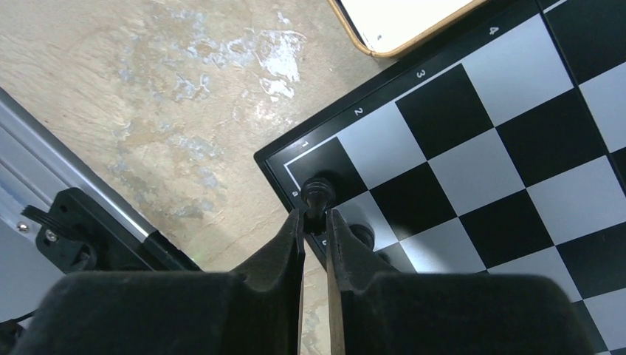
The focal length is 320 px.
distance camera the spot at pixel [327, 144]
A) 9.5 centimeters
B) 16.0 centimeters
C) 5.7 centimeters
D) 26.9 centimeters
B) 16.0 centimeters
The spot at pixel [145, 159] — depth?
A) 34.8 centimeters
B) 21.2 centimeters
B) 21.2 centimeters
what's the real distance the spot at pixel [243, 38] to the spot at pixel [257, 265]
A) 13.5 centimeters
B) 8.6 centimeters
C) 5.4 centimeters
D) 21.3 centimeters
A) 13.5 centimeters
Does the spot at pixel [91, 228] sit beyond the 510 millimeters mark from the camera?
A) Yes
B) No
B) No
